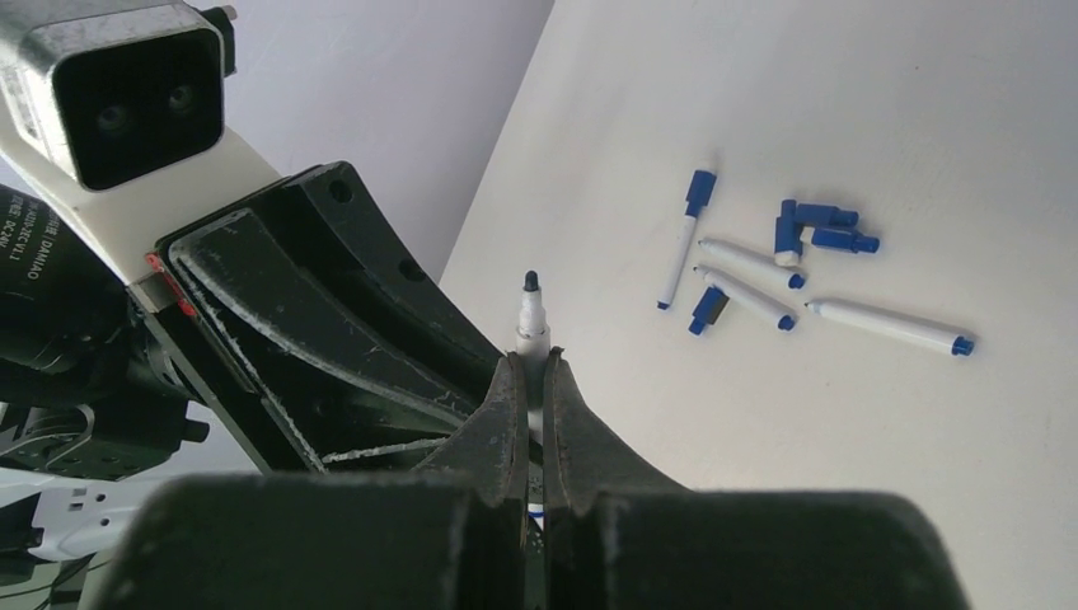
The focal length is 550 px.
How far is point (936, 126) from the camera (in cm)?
29.0
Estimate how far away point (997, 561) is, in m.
0.236
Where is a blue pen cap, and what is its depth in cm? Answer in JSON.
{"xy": [702, 187], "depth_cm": 39.9}
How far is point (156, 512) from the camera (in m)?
0.033
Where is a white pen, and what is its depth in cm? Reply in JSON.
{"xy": [926, 333], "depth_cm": 27.0}
